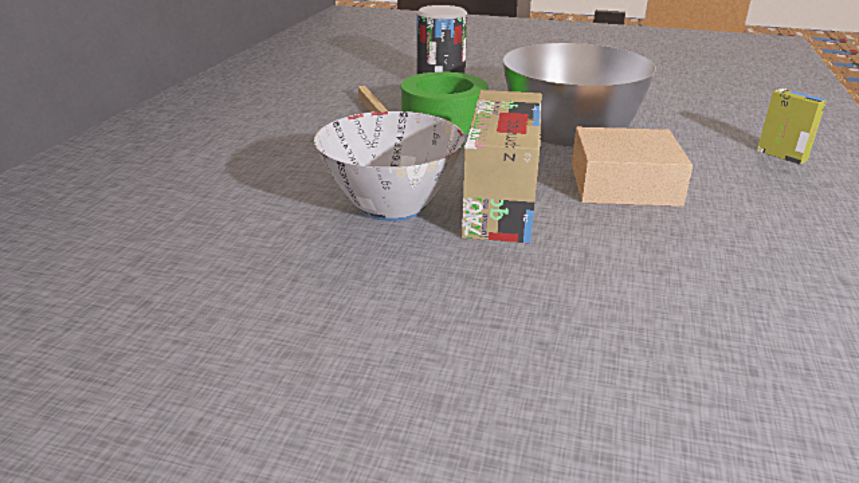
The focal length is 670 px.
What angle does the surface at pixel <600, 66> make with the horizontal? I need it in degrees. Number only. 75
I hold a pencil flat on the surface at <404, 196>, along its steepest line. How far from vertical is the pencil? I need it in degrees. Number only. 29
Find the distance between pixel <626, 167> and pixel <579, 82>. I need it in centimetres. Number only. 30.0
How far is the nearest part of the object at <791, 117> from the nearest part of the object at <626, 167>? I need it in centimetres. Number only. 14.0
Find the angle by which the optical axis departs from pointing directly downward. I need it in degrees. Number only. 59
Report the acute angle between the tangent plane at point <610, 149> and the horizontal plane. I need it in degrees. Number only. 0
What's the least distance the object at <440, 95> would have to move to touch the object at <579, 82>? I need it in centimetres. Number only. 2.4
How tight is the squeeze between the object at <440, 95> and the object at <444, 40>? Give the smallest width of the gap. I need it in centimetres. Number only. 6.3
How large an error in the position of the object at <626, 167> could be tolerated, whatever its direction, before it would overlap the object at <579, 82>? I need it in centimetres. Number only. 3.9
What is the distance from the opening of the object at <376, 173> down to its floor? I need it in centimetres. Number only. 7.2
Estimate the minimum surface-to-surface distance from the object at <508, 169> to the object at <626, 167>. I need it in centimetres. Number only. 4.6
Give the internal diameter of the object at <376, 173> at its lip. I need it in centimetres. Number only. 14.3
